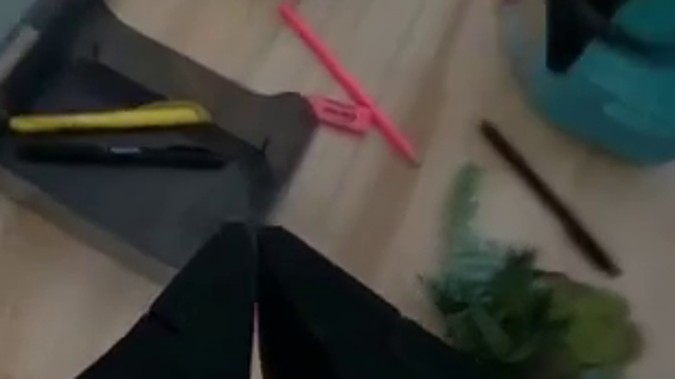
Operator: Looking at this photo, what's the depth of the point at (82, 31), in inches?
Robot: 19.0
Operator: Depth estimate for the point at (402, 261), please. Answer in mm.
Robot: 515
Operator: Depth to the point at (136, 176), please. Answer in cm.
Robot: 47.9
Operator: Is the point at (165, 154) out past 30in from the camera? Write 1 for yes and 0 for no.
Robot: 0
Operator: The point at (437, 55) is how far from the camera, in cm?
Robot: 59.0
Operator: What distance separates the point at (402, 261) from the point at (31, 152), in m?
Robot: 0.268
